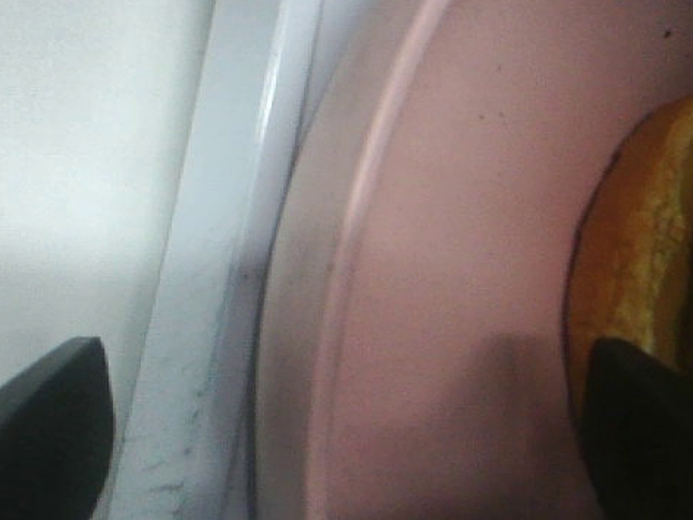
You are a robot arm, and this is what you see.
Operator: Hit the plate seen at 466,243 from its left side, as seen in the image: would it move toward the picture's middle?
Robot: no
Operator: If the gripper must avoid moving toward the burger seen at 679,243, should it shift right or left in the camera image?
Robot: left
